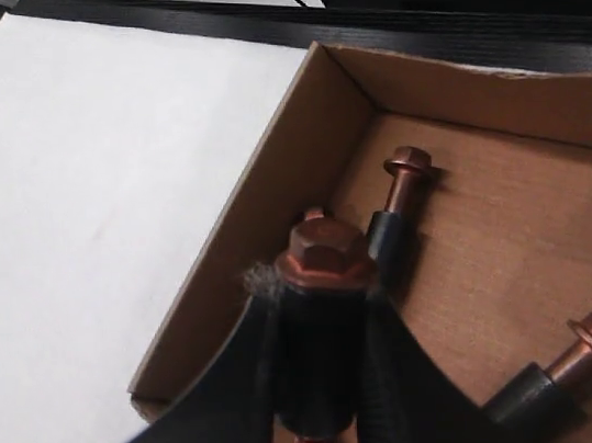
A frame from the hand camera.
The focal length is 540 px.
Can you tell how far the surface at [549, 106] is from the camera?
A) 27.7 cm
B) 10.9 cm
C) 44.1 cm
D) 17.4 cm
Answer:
D
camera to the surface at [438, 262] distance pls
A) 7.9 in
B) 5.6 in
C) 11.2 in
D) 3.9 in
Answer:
A
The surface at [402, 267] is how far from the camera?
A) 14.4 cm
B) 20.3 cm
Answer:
B
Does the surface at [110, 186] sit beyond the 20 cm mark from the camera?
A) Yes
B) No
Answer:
A
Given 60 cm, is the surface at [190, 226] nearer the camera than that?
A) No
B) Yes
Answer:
B
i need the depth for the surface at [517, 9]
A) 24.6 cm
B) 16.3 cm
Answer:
A
